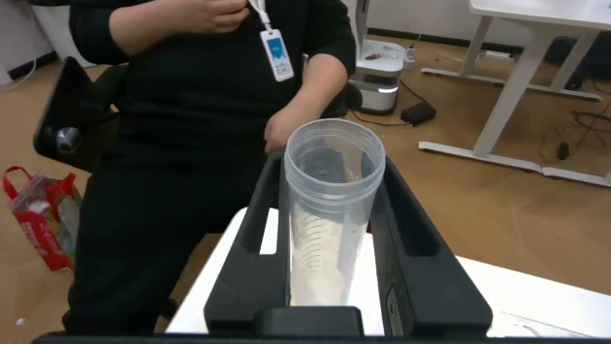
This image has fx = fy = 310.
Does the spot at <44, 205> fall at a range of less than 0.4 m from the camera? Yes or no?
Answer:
no
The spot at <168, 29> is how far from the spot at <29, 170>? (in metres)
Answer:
It's about 1.405 m.
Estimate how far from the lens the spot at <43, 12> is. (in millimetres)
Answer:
1984 mm from the camera.
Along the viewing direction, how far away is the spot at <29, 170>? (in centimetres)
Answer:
Its depth is about 147.7 cm.
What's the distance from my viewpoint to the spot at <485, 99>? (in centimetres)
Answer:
That's 206.7 cm.
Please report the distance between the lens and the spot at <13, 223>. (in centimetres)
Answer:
121.0 cm or so.
